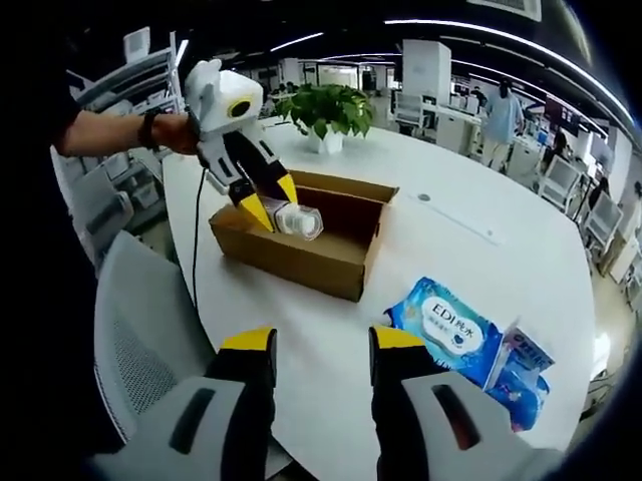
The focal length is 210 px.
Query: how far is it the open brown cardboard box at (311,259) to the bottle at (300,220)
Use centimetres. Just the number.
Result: 10.5
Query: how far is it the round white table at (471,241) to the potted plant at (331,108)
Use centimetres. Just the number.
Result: 60.4
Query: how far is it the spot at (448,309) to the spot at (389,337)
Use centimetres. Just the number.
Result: 23.2
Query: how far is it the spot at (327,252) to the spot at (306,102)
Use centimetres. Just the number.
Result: 54.6
